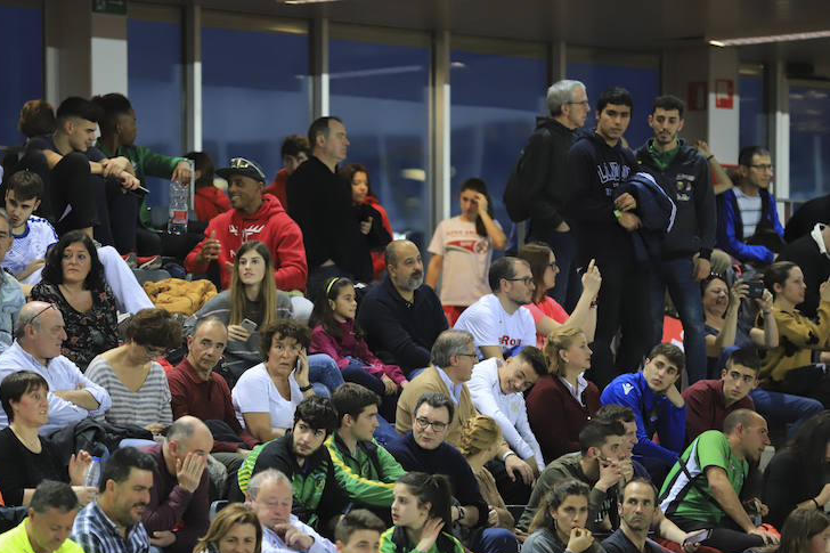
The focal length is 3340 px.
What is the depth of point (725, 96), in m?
34.281
